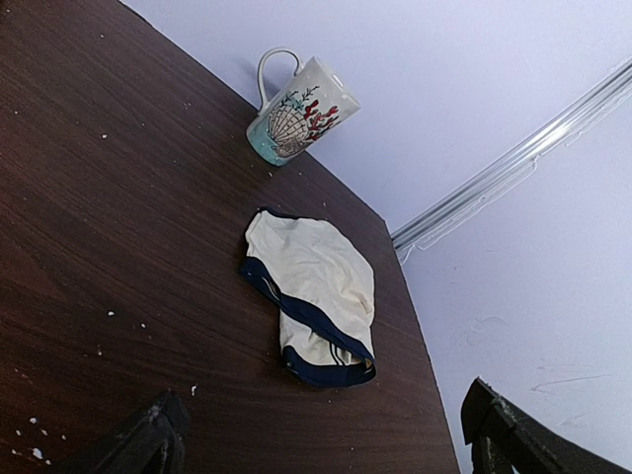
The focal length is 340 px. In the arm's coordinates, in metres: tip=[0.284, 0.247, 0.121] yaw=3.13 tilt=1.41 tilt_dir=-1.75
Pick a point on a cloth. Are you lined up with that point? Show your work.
Cloth: pixel (301, 262)
Spot straight below the gripper: (173, 456)
Gap right in the image ≈ 0.069 m
Gap up in the image ≈ 0.204 m
Image right, in the arm's axes = (cos(yaw), sin(yaw)) = (cos(3.13), sin(3.13)) = (-1.000, 0.012)
Image up, in the arm's axes = (-sin(yaw), cos(yaw)) = (-0.012, -1.000)
Move = gap right × image right + gap up × image up = 0.069 × (-1.000, 0.012) + 0.204 × (-0.012, -1.000) = (-0.071, -0.203) m
Goal = tip + move = (0.284, 0.247) + (-0.071, -0.203) = (0.213, 0.044) m
Length of the move = √((-0.071)² + (-0.203)²) = 0.215 m
Lined up (within 0.02 m)? 0.215 ≥ 0.02, so no
